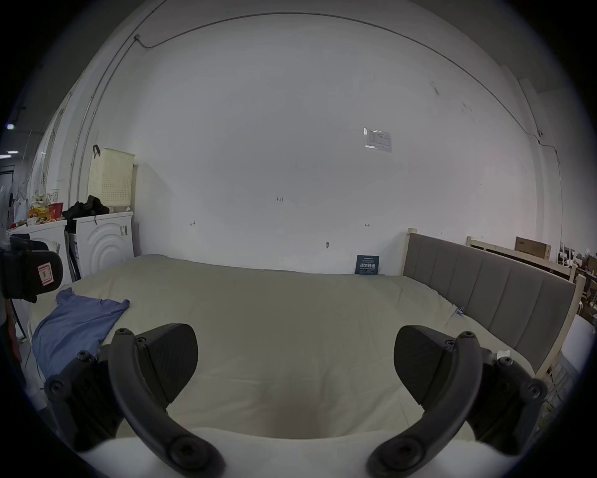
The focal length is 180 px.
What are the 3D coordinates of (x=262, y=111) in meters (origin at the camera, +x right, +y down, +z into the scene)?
(-0.259, -0.917, 1.040)

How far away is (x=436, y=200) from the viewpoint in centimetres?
114.2

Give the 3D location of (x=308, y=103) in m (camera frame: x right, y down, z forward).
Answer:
(0.072, -0.978, 1.034)

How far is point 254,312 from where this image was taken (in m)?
0.62

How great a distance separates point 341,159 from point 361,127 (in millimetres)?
314

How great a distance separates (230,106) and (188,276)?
1228mm

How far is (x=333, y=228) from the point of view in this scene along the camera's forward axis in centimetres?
116.9

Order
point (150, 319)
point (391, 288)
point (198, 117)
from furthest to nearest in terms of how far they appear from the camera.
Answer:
point (198, 117) > point (391, 288) > point (150, 319)

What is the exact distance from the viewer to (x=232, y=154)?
108.8 centimetres

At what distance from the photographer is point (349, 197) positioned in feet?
3.74

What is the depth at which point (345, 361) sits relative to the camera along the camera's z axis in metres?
0.40

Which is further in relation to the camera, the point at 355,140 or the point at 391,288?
the point at 355,140

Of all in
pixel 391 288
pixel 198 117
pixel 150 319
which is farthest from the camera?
pixel 198 117

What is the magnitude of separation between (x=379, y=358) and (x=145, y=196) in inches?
72.49

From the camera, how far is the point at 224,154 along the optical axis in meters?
1.09

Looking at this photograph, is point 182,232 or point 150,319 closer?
point 150,319

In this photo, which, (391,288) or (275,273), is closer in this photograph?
(391,288)

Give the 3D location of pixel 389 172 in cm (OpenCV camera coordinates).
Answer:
(65.4, -48.3, 111.4)

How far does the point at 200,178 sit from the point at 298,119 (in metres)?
0.81

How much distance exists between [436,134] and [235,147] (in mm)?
1672

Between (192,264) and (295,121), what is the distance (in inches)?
47.50

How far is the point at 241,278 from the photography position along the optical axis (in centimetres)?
93.7

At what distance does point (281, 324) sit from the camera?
0.56 meters
